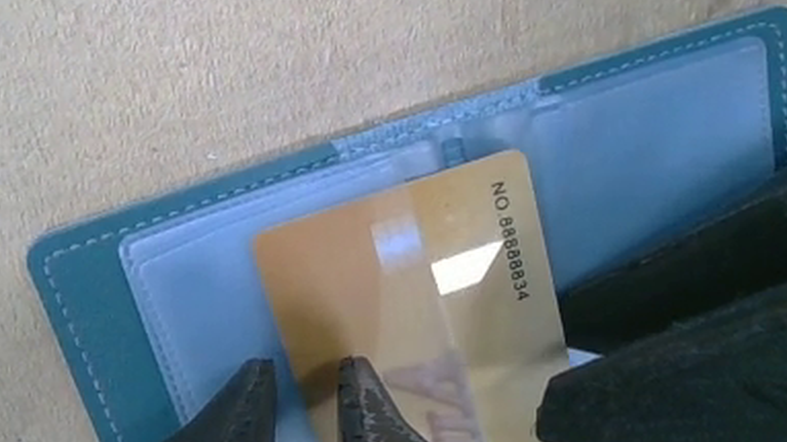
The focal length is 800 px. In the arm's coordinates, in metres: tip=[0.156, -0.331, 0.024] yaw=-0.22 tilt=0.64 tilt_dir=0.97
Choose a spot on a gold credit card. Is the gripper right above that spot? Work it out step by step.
Gold credit card: at (424, 276)
Going straight down, the gripper lands at: (298, 365)
Error right in the picture ~ 0.024 m
Error up in the picture ~ 0.017 m
Picture right, in the arm's axes = (cos(yaw), sin(yaw)) = (cos(-0.22), sin(-0.22)) = (0.976, -0.218)
Picture up, in the arm's axes = (-sin(yaw), cos(yaw)) = (0.218, 0.976)
Move = error right * picture right + error up * picture up = 0.024 * (0.976, -0.218) + 0.017 * (0.218, 0.976) = (0.027, 0.011) m
Goal = tip + move = (0.156, -0.331) + (0.027, 0.011) = (0.183, -0.320) m
Distance to move = sqrt(0.027**2 + 0.011**2) = 0.029 m
Lined up (within 0.02 m)? 0.029 >= 0.02, so no
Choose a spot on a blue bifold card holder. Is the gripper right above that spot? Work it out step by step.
Blue bifold card holder: at (642, 140)
Going straight down, the gripper lands at: (298, 365)
Error right in the picture ~ 0.072 m
Error up in the picture ~ 0.042 m
Picture right, in the arm's axes = (cos(yaw), sin(yaw)) = (cos(-0.22), sin(-0.22)) = (0.976, -0.218)
Picture up, in the arm's axes = (-sin(yaw), cos(yaw)) = (0.218, 0.976)
Move = error right * picture right + error up * picture up = 0.072 * (0.976, -0.218) + 0.042 * (0.218, 0.976) = (0.079, 0.025) m
Goal = tip + move = (0.156, -0.331) + (0.079, 0.025) = (0.235, -0.306) m
Distance to move = sqrt(0.079**2 + 0.025**2) = 0.083 m
Lined up (within 0.02 m)? 0.083 >= 0.02, so no
